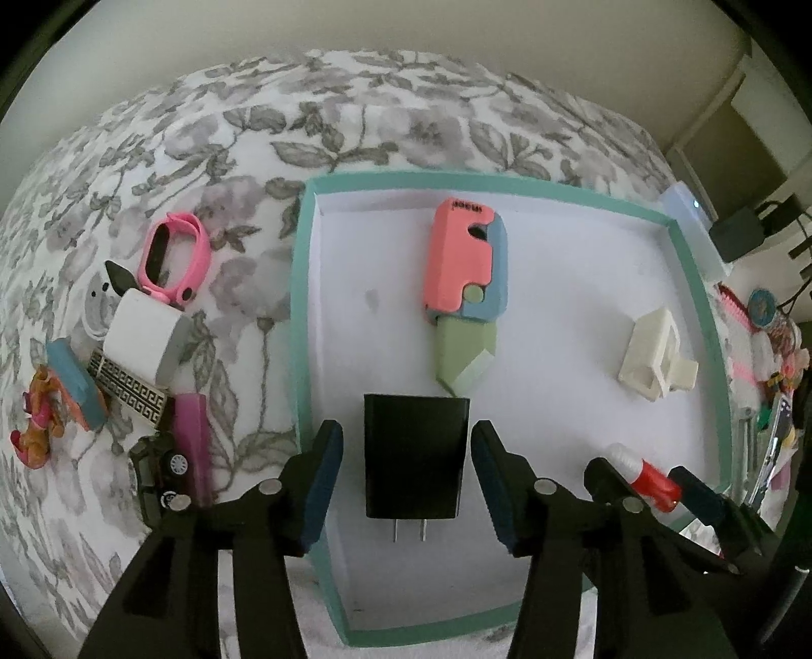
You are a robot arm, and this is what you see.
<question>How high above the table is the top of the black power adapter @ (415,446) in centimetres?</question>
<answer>Approx. 3.5 centimetres.</answer>
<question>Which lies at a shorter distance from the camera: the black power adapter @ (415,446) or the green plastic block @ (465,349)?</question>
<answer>The black power adapter.</answer>
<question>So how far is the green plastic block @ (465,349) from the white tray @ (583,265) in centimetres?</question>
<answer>Approx. 11.2 centimetres.</answer>
